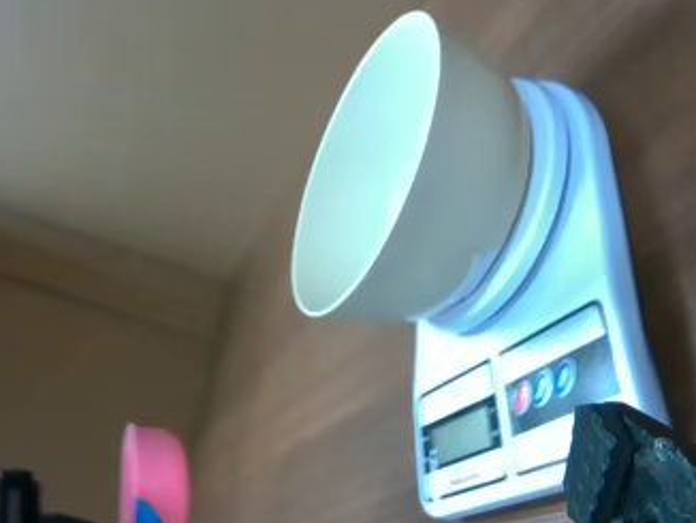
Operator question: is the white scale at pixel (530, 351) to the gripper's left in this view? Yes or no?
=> No.
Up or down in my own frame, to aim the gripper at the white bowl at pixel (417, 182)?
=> down
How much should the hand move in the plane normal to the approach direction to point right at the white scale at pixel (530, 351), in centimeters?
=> 12.0 to the right and 12.3 down
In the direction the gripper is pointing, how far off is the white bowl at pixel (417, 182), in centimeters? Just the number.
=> 18.6
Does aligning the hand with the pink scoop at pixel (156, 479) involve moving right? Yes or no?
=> No.
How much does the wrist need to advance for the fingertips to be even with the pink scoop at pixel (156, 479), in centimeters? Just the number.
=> 21.9
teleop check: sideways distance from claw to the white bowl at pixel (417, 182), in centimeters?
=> 6.5 to the right
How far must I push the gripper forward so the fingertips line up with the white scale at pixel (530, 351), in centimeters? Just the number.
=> 17.4
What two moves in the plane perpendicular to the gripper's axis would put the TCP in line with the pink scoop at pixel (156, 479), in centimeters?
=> 5.8 to the left and 25.1 down
